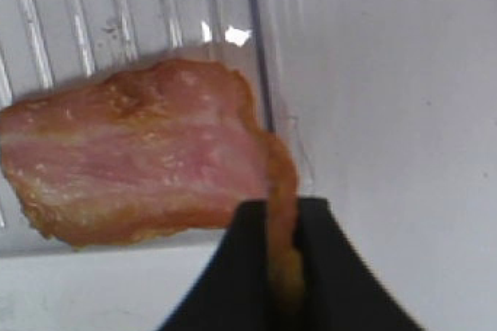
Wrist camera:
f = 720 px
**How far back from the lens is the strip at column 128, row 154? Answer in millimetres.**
173 millimeters

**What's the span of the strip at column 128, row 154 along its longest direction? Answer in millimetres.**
65 millimeters

